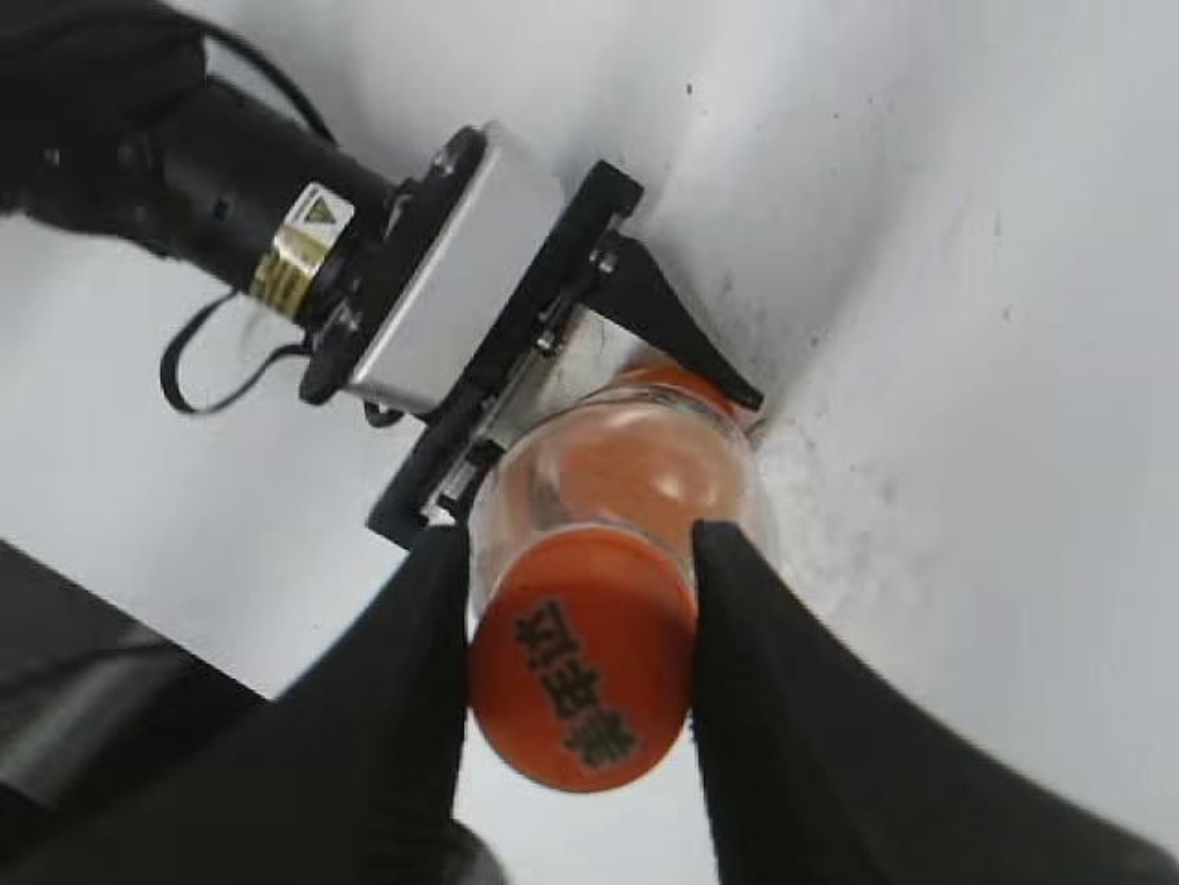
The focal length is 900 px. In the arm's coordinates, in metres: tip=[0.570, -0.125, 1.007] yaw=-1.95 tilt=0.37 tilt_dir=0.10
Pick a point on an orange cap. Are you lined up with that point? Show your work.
Orange cap: pixel (588, 679)
Going straight down, the gripper lands at: (585, 599)
Offset right in the image: about 0.003 m
Offset up in the image: about -0.003 m
Image right, in the arm's axes = (cos(yaw), sin(yaw)) = (cos(-1.95), sin(-1.95)) = (-0.370, -0.929)
Image up, in the arm's axes = (-sin(yaw), cos(yaw)) = (0.929, -0.370)
Move = offset right * image right + offset up * image up = 0.003 * (-0.370, -0.929) + (-0.003) * (0.929, -0.370) = (-0.004, -0.002) m
Target = tip + move = (0.570, -0.125) + (-0.004, -0.002) = (0.566, -0.127) m
Distance to move = sqrt((-0.004)^2 + (-0.002)^2) = 0.004 m
Lined up (within 0.02 m)? 0.004 < 0.02, so yes
